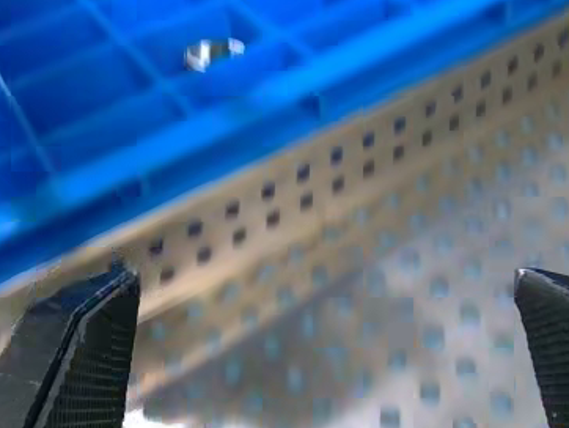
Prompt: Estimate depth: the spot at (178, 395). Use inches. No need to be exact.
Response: 7

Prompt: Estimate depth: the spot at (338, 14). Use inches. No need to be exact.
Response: 11

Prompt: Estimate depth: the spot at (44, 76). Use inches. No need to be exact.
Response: 11

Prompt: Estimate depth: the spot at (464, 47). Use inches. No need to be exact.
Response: 10

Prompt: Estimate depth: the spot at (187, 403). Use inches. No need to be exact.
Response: 7

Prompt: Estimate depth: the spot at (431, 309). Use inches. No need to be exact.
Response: 8

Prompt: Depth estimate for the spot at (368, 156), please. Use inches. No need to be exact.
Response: 9

